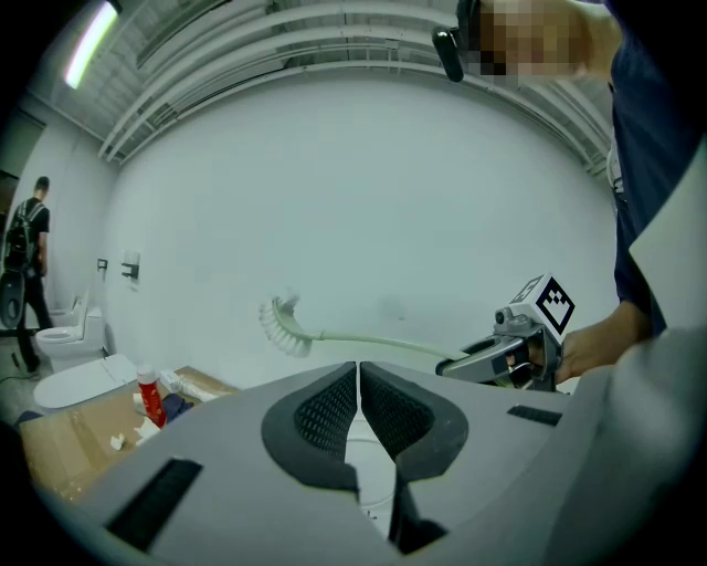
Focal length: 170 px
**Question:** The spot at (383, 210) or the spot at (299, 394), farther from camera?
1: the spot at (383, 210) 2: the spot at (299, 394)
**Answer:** 1: the spot at (383, 210)

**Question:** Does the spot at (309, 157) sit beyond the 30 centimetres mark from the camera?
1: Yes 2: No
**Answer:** 1: Yes

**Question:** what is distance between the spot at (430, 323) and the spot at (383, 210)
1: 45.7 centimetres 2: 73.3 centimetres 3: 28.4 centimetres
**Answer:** 1: 45.7 centimetres

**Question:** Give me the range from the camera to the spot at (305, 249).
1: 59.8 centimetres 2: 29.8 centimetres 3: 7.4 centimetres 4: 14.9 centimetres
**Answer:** 1: 59.8 centimetres

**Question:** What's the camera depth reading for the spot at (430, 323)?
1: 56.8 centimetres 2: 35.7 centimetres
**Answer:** 1: 56.8 centimetres

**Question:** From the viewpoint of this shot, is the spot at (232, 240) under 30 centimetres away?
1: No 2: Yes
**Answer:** 1: No

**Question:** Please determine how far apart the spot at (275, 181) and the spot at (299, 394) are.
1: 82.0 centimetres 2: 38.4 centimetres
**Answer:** 1: 82.0 centimetres

